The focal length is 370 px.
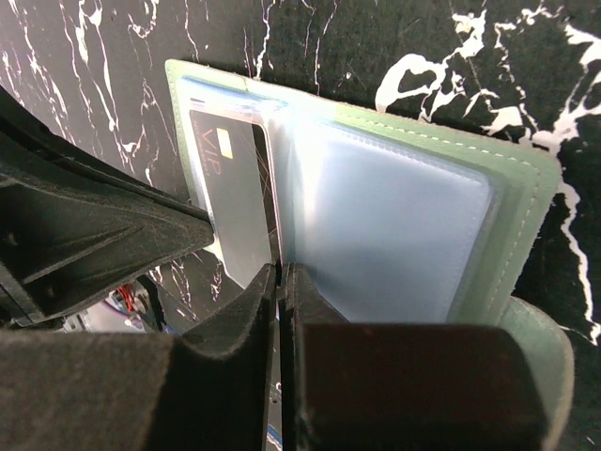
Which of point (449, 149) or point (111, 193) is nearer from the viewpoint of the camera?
point (449, 149)

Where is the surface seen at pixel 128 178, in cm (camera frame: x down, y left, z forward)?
(-2.2, 7.7, 16.3)

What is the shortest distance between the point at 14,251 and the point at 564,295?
18.4 centimetres

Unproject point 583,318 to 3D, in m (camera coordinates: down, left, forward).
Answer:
(0.023, -0.074, 0.095)

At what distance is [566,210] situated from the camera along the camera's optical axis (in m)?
0.087

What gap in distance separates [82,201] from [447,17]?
0.135m

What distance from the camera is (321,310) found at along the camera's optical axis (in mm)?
93

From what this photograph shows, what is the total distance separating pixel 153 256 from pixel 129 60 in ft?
0.347

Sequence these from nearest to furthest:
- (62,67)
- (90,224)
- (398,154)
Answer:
1. (398,154)
2. (90,224)
3. (62,67)

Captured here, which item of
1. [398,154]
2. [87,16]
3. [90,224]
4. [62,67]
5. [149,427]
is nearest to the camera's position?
[149,427]

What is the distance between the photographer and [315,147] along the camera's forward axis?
11.3cm

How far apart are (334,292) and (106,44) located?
0.187 m

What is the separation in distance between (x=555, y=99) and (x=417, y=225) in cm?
4.1

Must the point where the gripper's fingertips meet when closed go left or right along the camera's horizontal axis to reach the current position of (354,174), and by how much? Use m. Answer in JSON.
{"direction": "right", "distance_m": 0.023}

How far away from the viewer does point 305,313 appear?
0.298 feet

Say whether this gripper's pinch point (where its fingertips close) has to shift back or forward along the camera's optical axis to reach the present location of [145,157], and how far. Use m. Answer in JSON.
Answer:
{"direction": "forward", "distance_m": 0.082}

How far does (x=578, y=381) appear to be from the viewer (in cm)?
10.3

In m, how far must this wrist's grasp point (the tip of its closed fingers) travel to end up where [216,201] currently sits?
0.046

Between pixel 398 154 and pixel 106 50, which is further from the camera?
pixel 106 50

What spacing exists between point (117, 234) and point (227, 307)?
0.089 metres

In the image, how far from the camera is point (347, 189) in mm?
110

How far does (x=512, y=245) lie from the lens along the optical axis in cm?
8.5

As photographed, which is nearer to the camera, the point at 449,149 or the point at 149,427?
the point at 149,427

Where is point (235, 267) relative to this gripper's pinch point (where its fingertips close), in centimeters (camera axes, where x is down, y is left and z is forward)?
(0.2, 2.5, 3.6)

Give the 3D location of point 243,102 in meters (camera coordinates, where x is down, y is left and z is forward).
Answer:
(-0.045, 0.021, 0.132)

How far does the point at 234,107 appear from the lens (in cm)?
13.2

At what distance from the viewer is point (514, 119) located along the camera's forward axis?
0.285 feet
